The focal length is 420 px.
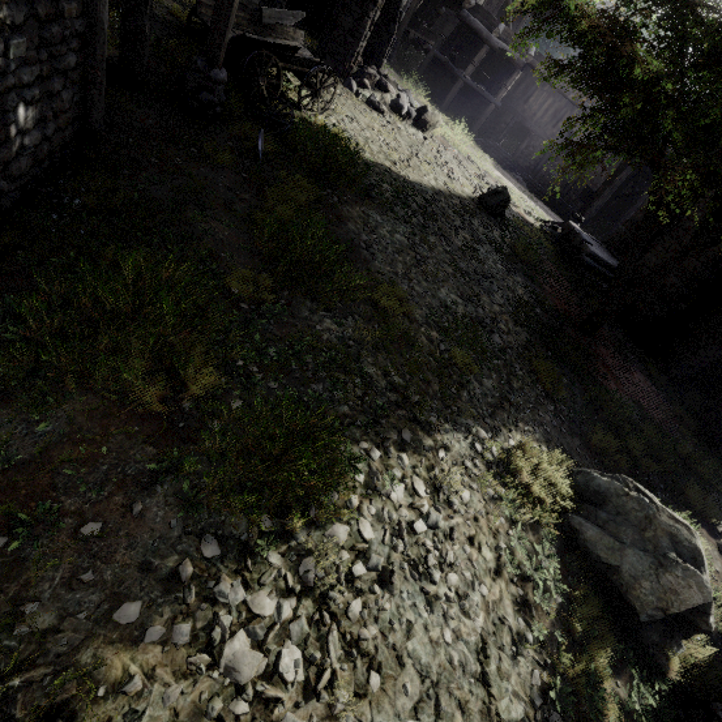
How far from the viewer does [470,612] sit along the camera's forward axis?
4382mm

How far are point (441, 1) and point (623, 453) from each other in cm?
3262

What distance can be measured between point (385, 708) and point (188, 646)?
167cm

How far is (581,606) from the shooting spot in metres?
5.11

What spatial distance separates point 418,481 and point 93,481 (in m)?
3.30

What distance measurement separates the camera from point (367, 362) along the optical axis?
236 inches

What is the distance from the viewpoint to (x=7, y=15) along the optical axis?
3.65 metres

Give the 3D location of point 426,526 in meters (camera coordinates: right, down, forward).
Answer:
(0.73, 1.83, 4.69)

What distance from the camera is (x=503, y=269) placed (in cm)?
1164

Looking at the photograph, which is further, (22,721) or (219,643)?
(219,643)

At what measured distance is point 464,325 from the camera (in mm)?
8010

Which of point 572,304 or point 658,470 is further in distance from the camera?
point 572,304

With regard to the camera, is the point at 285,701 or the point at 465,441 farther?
the point at 465,441

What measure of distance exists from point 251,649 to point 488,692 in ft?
7.71

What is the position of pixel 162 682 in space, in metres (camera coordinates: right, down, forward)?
(-1.34, 2.17, 2.95)

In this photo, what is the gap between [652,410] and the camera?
37.0 feet

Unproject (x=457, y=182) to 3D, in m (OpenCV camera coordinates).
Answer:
(3.51, -6.50, 14.83)

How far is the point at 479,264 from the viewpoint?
10898 millimetres

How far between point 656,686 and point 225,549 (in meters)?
5.42

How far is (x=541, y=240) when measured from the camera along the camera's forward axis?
1653 centimetres

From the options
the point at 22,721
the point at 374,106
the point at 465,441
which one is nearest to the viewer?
the point at 22,721

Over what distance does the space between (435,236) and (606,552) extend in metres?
7.58

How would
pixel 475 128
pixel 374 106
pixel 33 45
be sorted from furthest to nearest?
pixel 475 128
pixel 374 106
pixel 33 45
